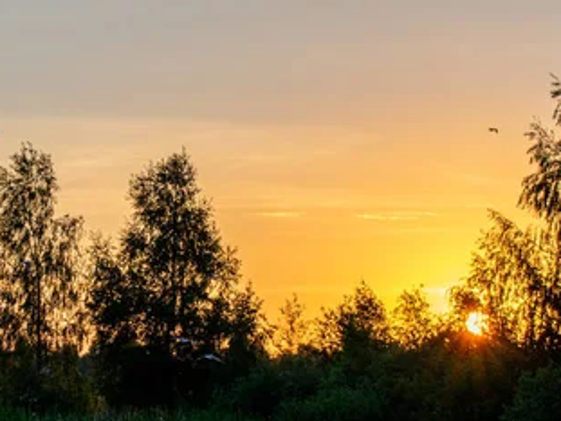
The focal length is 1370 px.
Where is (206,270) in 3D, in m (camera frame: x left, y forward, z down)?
(4.02, 74.63, 3.24)

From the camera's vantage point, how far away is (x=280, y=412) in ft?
188

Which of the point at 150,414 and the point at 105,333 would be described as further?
the point at 105,333

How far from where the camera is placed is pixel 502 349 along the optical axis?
2664 inches

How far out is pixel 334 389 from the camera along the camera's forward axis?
57480mm

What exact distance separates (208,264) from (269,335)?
5270mm

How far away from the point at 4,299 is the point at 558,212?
29.2 meters

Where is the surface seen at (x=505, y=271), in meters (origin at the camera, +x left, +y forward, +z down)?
(-11.66, 71.44, 3.18)

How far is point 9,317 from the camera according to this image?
72.4 metres

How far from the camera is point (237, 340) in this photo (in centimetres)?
7312

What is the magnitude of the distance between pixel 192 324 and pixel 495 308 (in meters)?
16.0

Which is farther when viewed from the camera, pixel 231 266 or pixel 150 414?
pixel 231 266

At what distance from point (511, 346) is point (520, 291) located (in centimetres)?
351

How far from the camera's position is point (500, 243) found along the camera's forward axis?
7158 centimetres

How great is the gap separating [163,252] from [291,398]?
652 inches

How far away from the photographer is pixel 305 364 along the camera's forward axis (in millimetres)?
65457

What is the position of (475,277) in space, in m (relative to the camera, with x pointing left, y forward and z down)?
(-10.38, 73.59, 3.56)

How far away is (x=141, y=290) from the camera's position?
7345 centimetres

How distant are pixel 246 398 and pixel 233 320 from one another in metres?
12.3

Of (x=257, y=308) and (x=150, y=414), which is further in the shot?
(x=257, y=308)

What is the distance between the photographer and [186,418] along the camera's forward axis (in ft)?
145
